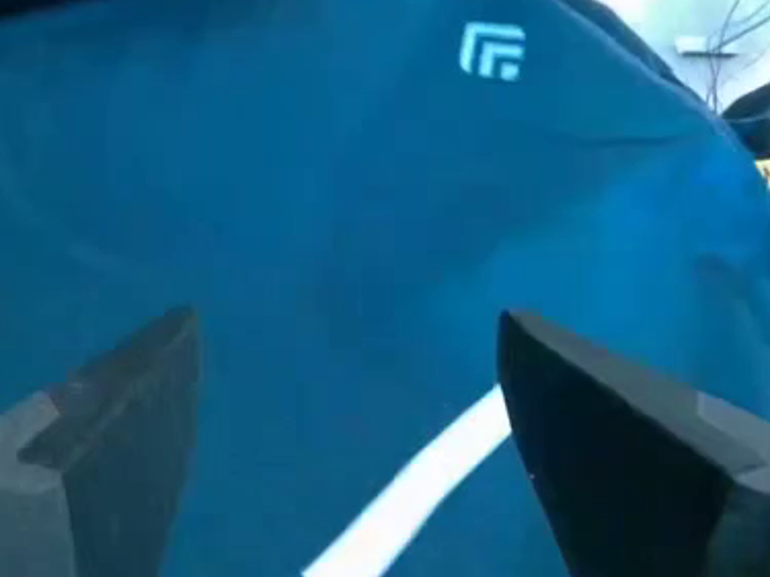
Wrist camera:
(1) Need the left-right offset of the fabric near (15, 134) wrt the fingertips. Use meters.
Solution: Left: 0.096m
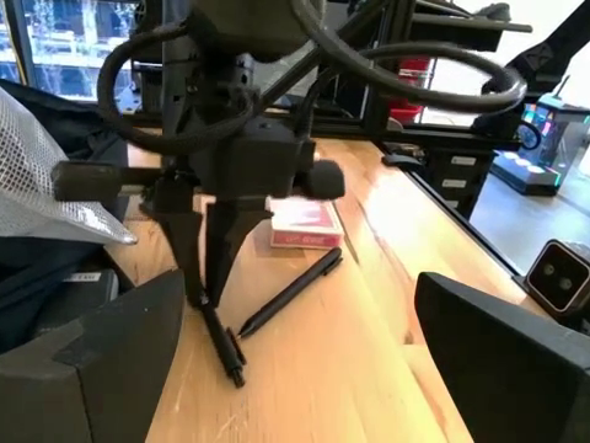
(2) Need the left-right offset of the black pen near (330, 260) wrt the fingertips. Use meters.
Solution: Right: 0.046m
